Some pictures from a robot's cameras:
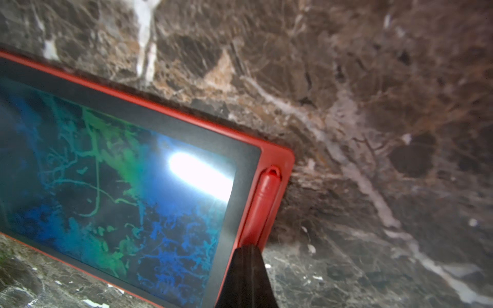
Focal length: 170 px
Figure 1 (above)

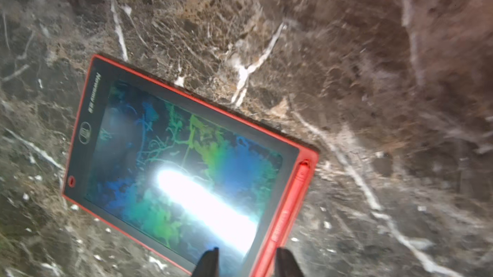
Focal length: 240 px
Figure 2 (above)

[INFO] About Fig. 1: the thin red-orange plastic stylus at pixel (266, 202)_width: 0.4 in
